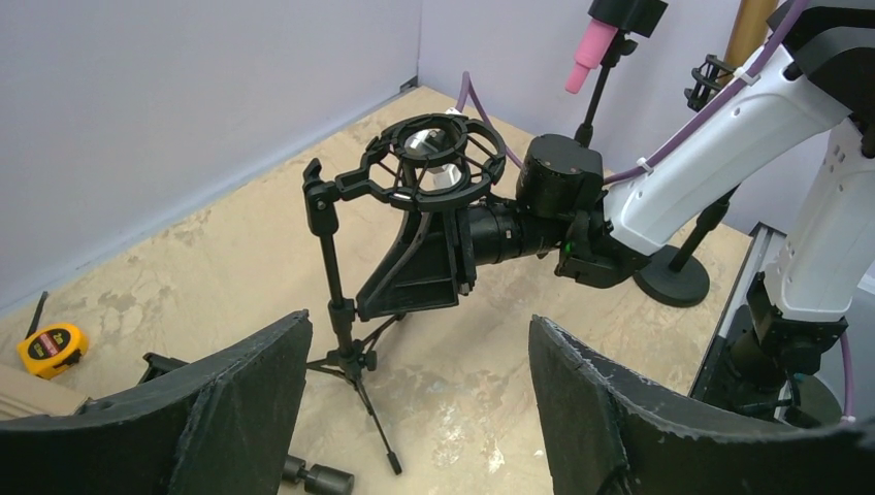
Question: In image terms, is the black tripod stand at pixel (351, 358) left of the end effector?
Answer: Yes.

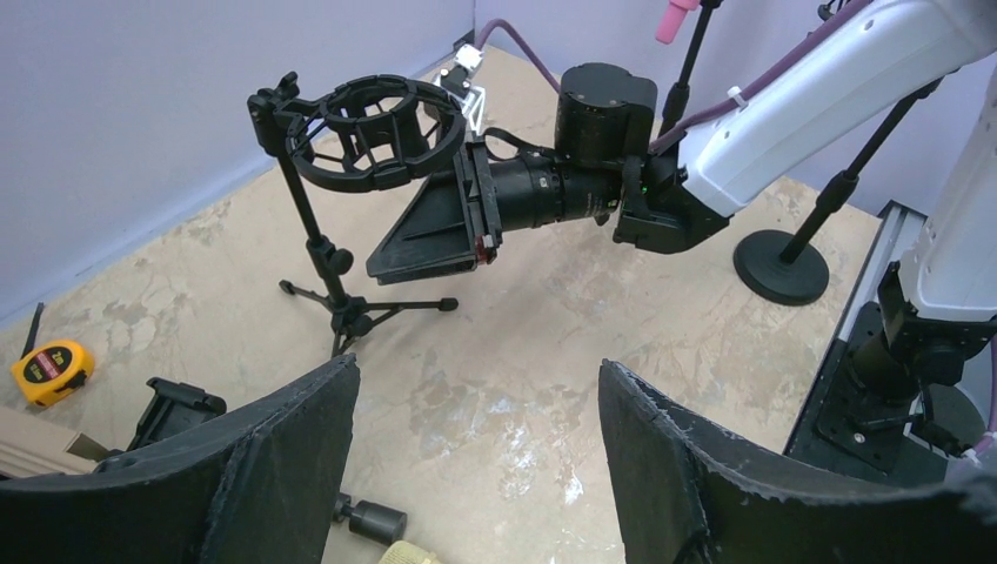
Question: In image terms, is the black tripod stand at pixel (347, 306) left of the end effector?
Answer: Yes.

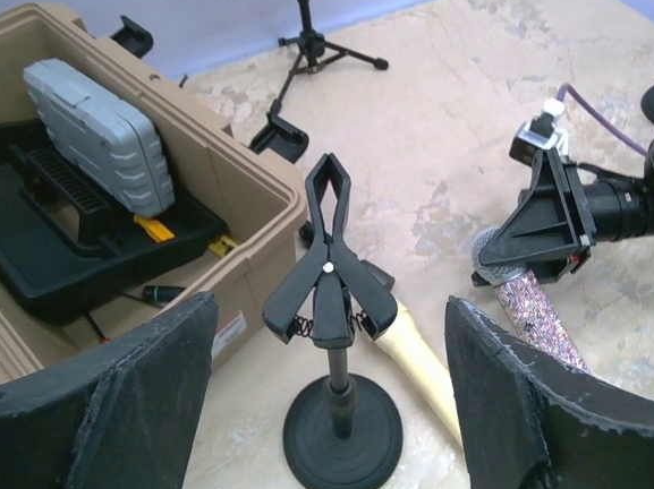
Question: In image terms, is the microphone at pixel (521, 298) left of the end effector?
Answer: No.

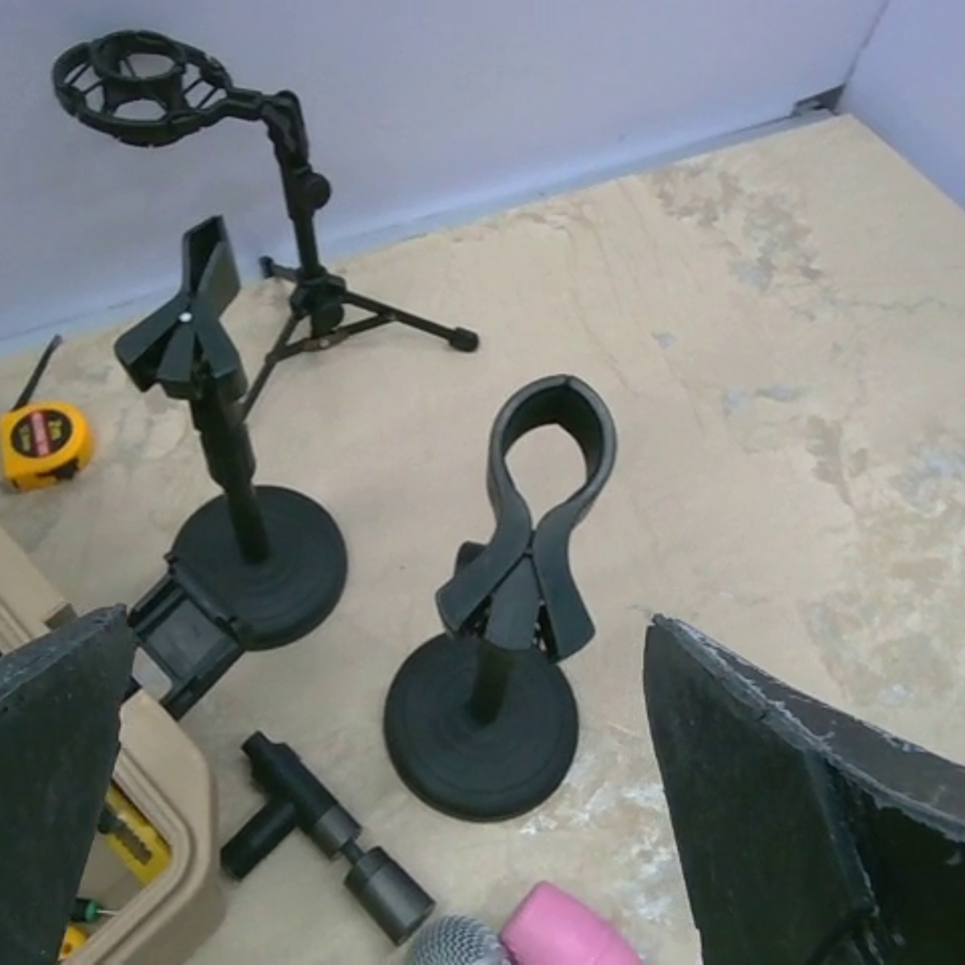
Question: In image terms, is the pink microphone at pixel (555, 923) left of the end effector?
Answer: No.

